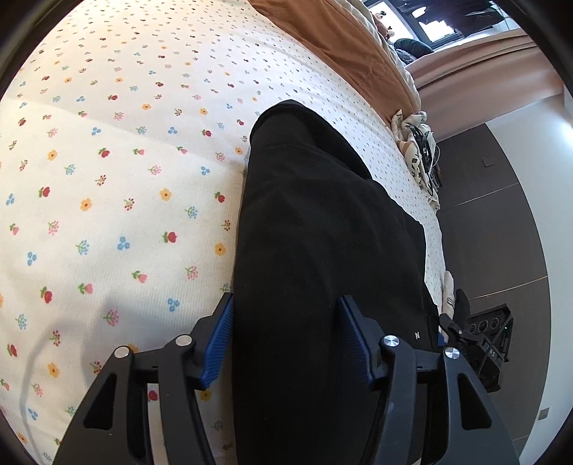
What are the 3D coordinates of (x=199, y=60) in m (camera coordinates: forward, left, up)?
(0.175, 0.096, 0.208)

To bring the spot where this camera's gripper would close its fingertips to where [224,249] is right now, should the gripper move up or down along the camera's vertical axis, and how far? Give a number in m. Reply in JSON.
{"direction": "up", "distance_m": 0.030}

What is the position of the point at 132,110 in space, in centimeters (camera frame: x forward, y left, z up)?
(11.8, 11.7, 10.2)

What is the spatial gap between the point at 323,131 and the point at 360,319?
15.0 centimetres

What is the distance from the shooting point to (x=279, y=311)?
10.0cm

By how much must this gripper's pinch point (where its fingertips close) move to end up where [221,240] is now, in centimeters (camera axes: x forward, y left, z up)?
(1.0, 4.0, 3.6)

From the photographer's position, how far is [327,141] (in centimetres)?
17.1

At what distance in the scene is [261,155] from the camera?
14.9 cm

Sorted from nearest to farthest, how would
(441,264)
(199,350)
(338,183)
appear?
1. (199,350)
2. (338,183)
3. (441,264)

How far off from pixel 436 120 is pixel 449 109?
15.1 cm

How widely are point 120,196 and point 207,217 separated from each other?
6.0 cm

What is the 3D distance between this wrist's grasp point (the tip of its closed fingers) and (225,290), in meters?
0.037

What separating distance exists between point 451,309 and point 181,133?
0.680 m

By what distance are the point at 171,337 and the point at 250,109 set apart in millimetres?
219

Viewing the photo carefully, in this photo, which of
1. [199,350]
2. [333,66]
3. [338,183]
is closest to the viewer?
[199,350]

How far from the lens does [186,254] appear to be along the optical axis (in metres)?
0.121

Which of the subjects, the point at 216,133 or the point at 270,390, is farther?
the point at 216,133

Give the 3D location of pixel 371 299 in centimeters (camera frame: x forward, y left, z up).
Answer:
(13.1, -5.6, -3.7)

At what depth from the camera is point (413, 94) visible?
0.591 metres

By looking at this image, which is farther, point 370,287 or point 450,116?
point 450,116

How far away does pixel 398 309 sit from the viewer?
142 millimetres

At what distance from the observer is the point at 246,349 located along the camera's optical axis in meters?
0.097

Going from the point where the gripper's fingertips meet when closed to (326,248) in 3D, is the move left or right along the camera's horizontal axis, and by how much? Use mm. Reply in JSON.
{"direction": "right", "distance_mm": 24}

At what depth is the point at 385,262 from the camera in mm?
146

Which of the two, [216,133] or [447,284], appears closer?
[216,133]

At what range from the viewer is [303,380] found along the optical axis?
91 mm

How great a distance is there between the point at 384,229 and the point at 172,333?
158 millimetres
